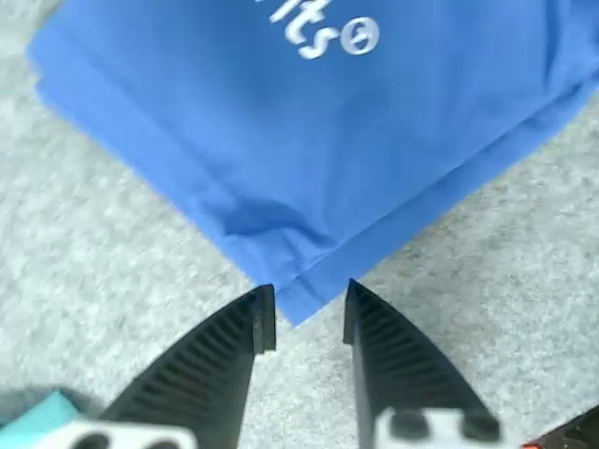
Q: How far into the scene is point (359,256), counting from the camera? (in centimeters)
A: Around 20 cm.
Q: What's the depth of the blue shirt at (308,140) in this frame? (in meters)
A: Around 0.17 m.
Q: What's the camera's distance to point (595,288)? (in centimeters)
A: Around 22 cm.
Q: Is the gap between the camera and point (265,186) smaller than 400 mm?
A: Yes.
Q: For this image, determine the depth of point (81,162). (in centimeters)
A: Around 18 cm.
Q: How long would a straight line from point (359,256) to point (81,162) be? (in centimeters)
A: Around 13 cm.
